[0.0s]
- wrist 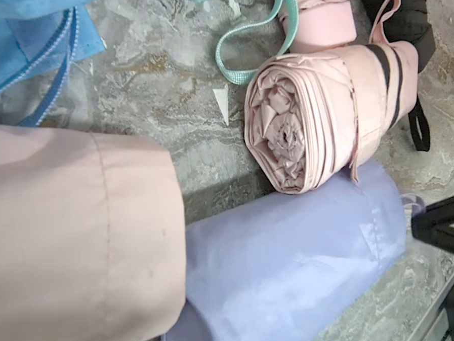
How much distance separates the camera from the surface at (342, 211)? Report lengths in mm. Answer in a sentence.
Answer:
That's 171 mm.
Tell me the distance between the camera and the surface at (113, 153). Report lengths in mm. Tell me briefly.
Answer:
Looks like 123 mm.
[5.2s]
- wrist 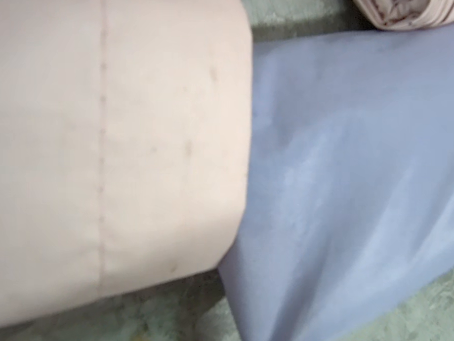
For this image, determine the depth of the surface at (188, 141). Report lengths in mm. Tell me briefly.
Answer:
Somewhere near 65 mm.
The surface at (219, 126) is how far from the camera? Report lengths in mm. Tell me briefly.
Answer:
Maybe 67 mm.
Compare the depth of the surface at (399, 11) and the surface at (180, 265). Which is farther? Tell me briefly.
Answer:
Probably the surface at (399, 11).
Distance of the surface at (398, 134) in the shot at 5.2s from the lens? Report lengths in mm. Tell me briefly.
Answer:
Somewhere near 87 mm.
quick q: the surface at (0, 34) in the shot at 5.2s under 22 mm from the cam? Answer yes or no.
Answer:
No
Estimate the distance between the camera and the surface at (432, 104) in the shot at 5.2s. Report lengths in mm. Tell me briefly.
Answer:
Estimated at 93 mm.
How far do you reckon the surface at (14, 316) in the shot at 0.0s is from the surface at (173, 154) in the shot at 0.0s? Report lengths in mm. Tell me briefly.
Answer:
Straight line: 85 mm.
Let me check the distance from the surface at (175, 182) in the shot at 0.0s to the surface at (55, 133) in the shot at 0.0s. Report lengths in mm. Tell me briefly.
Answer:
Best guess: 43 mm.
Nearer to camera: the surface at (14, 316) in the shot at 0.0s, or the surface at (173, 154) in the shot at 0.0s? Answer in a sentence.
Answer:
The surface at (14, 316) in the shot at 0.0s is the nearer one.
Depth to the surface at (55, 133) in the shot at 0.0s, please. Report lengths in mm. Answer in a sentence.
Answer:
It's roughly 121 mm from the lens.
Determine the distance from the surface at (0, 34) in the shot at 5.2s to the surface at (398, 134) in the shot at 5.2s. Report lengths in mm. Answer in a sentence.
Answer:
The distance is about 86 mm.
